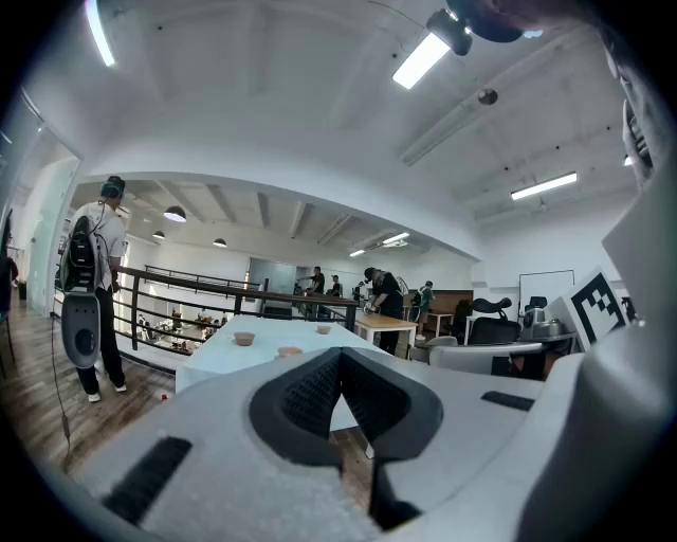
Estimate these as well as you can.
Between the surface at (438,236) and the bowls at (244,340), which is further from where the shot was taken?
The surface at (438,236)
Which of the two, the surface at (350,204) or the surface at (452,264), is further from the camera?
The surface at (452,264)
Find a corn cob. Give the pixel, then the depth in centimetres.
Not in this picture
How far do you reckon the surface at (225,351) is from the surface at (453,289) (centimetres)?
~504 centimeters
